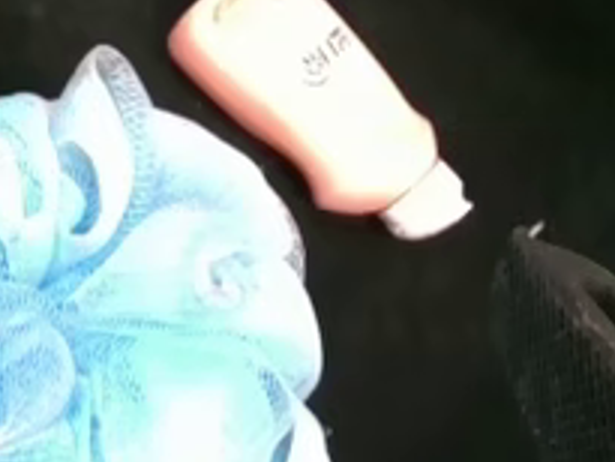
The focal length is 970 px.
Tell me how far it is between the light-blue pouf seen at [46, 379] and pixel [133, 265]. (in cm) 2.9 centimetres
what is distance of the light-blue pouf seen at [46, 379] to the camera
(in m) 0.177 metres
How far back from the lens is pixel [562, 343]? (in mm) 110 millimetres
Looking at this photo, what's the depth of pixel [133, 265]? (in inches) 7.5 inches
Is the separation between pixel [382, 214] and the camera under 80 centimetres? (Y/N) Y
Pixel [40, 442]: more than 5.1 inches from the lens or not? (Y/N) Y
